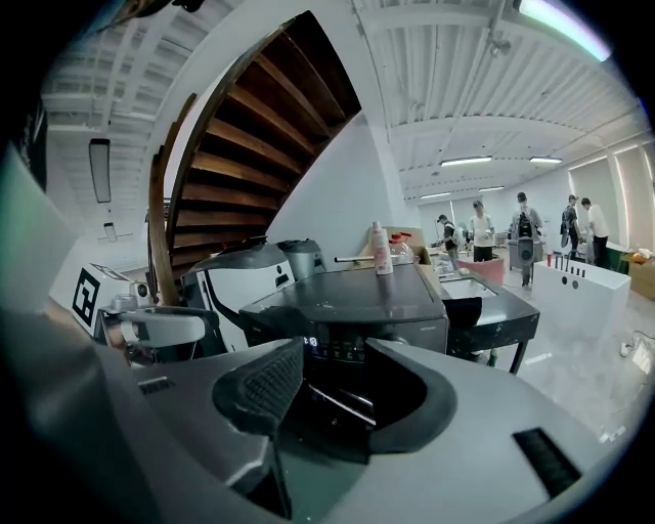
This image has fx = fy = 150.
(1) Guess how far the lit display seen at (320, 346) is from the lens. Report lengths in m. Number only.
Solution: 0.32
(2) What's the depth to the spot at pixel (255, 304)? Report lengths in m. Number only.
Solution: 0.53
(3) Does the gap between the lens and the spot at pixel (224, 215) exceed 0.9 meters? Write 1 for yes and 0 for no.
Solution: 1
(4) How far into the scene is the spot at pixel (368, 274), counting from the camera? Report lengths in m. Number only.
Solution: 0.66
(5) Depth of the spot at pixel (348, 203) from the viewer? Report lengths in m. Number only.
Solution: 1.68
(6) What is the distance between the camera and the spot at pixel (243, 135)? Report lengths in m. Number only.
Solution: 0.96
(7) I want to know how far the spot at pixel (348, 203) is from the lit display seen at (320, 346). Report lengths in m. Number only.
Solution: 1.63
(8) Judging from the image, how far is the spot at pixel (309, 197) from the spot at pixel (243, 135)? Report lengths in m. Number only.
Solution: 0.98
